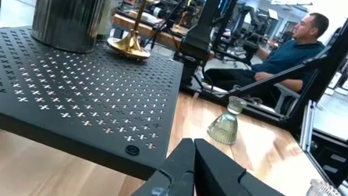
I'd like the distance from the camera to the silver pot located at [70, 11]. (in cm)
I'd estimate 29 centimeters.
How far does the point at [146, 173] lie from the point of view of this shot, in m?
The camera is 0.16 meters from the point at [146, 173].
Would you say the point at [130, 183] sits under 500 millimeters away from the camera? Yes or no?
yes
